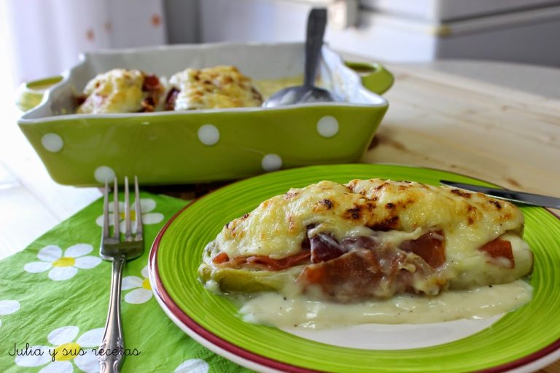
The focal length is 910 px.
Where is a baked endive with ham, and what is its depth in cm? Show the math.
Position in the image: (368, 243)
Endpoints: (205, 249), (520, 234)
Span in the image = sqrt((520 - 205)**2 + (249 - 234)**2) = 315 px
True span ~ 16.2 cm
Depth = focal length * true span / span in the image = 910 * 16.2 / 315 = 46.8 cm
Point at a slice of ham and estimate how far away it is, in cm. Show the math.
Position in the image: (368, 275)
Endpoints: (297, 280), (435, 270)
Span in the image = sqrt((435 - 297)**2 + (280 - 270)**2) = 138 px
True span ~ 7.1 cm
Depth = focal length * true span / span in the image = 910 * 7.1 / 138 = 46.8 cm
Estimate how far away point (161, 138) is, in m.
0.577
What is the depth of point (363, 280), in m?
0.460
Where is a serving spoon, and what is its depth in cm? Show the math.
Position in the image: (310, 68)
Endpoints: (295, 103), (325, 9)
Span in the image = sqrt((325 - 295)**2 + (103 - 9)**2) = 99 px
True span ~ 8.1 cm
Depth = focal length * true span / span in the image = 910 * 8.1 / 99 = 74.5 cm
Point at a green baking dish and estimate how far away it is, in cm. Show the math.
Position in the image: (205, 128)
Endpoints: (24, 131), (386, 105)
Span in the image = sqrt((386 - 24)**2 + (131 - 105)**2) = 363 px
True span ~ 23.5 cm
Depth = focal length * true span / span in the image = 910 * 23.5 / 363 = 58.9 cm
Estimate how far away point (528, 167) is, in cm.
63.6
